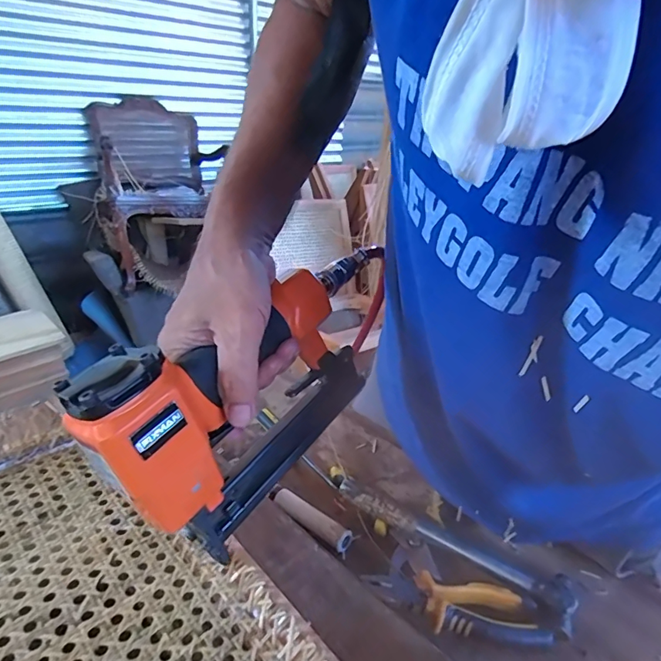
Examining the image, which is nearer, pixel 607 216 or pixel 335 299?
pixel 607 216

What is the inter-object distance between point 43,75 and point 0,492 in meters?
2.451

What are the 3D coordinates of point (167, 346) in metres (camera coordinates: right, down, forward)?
(-0.109, 0.010, 0.312)

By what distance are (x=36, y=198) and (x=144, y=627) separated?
2.485 metres

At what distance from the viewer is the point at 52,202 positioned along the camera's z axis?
91.04 inches

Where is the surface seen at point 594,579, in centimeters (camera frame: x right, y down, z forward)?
(25.6, 24.2, 45.6)

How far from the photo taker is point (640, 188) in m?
0.162

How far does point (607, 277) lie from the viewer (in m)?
0.186

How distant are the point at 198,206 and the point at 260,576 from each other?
6.771 ft

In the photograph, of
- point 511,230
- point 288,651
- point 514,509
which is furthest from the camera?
point 514,509

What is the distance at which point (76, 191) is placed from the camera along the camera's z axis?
2382mm

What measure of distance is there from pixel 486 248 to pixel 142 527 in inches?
12.90

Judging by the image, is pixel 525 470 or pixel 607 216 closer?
pixel 607 216

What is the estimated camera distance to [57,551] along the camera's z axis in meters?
0.341

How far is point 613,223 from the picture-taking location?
0.174 meters

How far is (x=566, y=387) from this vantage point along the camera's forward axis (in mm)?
245

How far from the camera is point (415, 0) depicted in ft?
0.588

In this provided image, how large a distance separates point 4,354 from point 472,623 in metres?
1.830

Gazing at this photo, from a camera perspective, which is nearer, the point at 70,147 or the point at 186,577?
the point at 186,577

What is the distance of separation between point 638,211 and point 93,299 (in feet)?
7.711

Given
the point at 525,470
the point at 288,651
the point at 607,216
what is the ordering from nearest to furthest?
the point at 607,216 < the point at 288,651 < the point at 525,470

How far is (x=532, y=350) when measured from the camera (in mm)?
240

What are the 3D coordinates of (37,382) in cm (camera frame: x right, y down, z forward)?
(-111.9, 19.9, 179.6)
